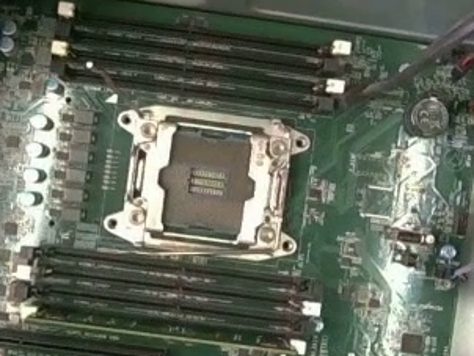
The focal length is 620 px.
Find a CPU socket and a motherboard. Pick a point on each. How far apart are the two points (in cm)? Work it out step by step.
CPU socket: at (207, 170), depth ≈ 33.1 cm
Motherboard: at (151, 196), depth ≈ 32.7 cm
Offset in the image plane ≈ 3.3 cm
Depth offset = 33.1 − 32.7 = 0.4 cm
Distance = √(offset in the image plane² + depth offset²) = √(3.3² + 0.4²) = 3.3 cm
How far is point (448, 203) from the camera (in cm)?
33.6
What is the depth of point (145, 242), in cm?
33.0
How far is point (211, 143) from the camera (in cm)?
33.1
